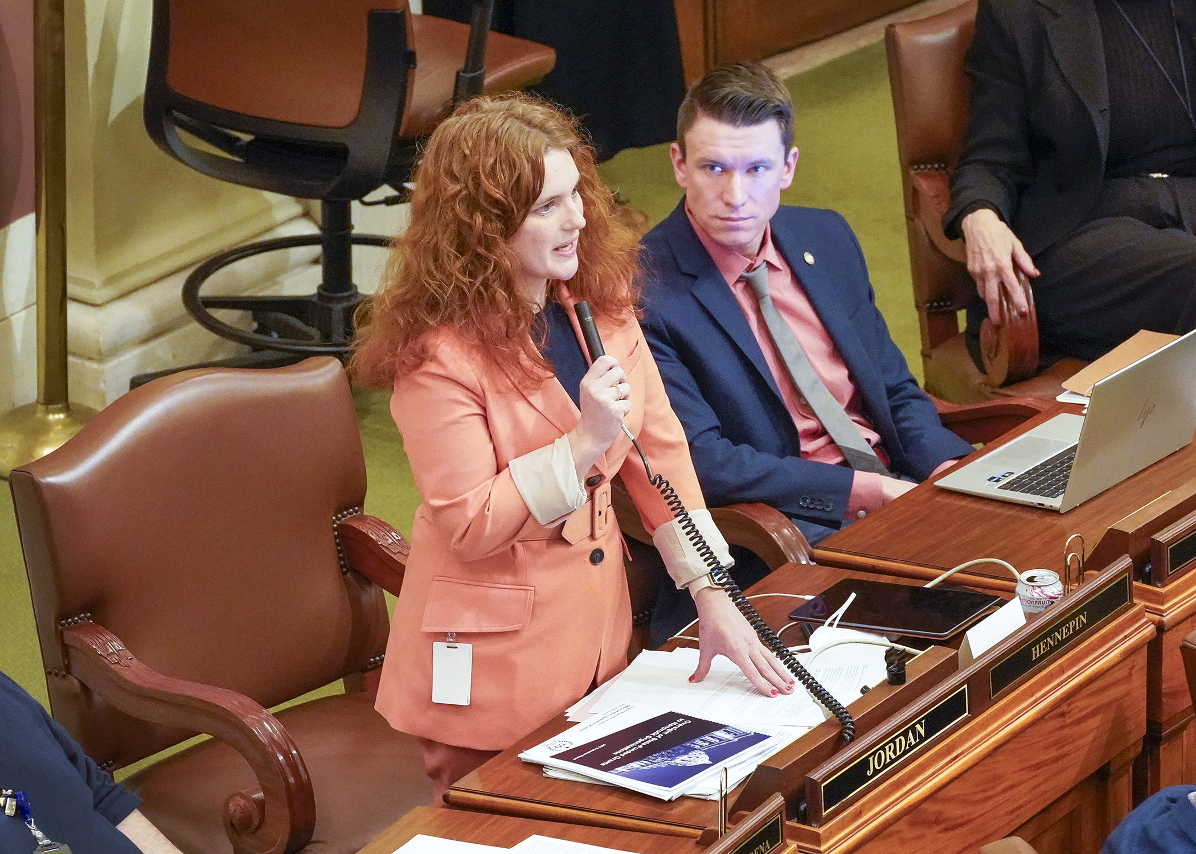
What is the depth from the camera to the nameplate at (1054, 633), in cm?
1216.5
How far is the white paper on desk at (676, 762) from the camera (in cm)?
1212.3
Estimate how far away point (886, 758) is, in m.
11.929
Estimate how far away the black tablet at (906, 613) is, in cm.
1243.6
